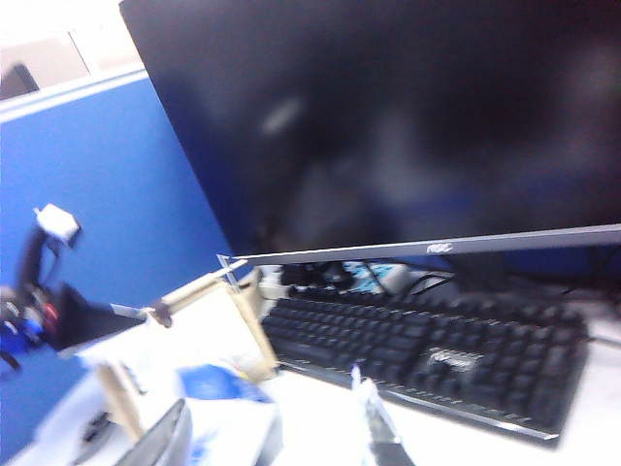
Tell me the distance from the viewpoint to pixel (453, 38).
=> 0.358 m.
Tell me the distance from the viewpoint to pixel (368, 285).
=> 0.648 m.
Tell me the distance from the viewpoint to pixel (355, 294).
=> 0.612 m.
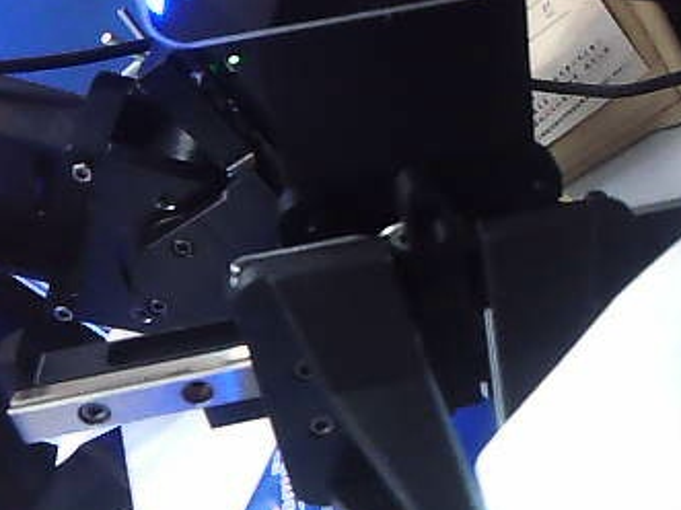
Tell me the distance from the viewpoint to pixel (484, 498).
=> 0.140 m.
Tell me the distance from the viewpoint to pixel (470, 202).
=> 0.183 m.
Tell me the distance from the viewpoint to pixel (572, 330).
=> 0.158 m.
